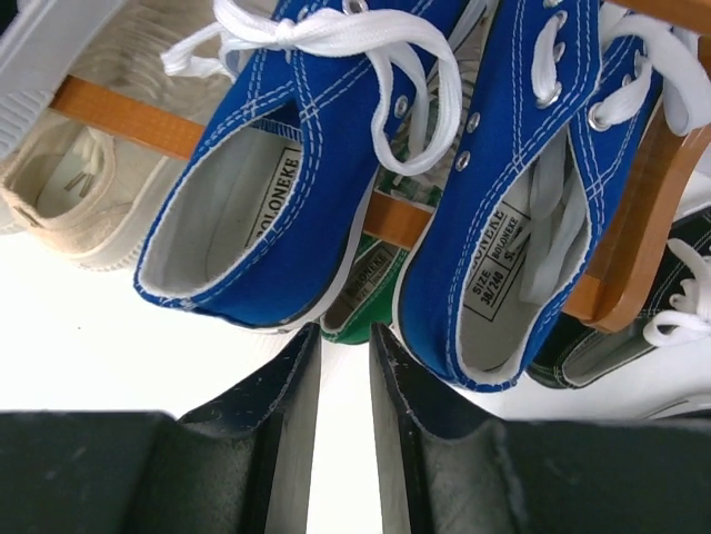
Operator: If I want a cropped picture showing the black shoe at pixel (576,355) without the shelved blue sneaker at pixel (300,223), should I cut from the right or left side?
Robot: Left
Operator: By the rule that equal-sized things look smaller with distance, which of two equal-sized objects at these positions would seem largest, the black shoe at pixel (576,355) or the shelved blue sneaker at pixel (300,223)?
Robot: The shelved blue sneaker
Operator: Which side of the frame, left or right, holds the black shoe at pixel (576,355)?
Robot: Right
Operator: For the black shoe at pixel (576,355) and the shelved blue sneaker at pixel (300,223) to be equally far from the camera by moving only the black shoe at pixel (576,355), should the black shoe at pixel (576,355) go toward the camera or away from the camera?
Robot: Toward the camera
